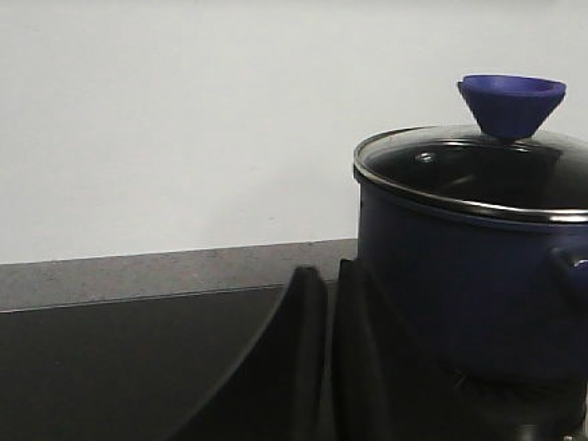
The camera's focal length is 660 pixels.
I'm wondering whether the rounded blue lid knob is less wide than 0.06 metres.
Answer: yep
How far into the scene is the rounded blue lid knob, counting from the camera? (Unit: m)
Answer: 0.337 metres
